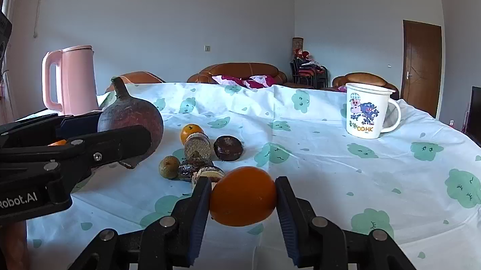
In the real world, how wide is the orange @ (243, 198)? Answer: Probably around 35 mm.
Now determine: the mug @ (367, 101) or the orange @ (243, 198), which is farther from the camera? Answer: The mug is further away.
Please compute the straight-line distance between the mug @ (367, 101) and the orange @ (243, 198). Answer: Close to 328 mm.
